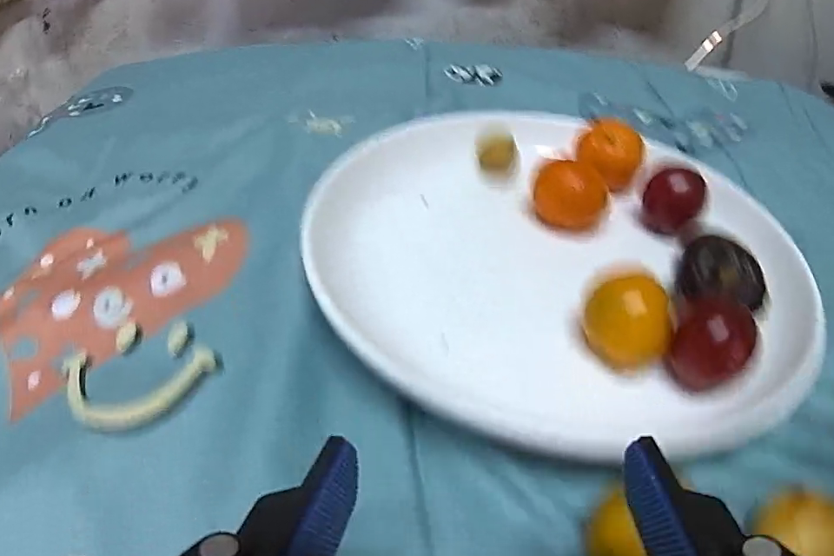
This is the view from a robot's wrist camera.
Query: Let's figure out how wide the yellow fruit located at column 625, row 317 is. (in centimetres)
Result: 3.7 centimetres
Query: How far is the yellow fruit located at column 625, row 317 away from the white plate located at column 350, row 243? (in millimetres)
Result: 130 millimetres
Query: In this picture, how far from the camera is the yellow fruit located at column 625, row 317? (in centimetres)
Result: 20.6 centimetres
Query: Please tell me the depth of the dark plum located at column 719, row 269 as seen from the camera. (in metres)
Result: 0.231 metres
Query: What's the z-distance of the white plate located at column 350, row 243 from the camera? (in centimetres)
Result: 24.7 centimetres
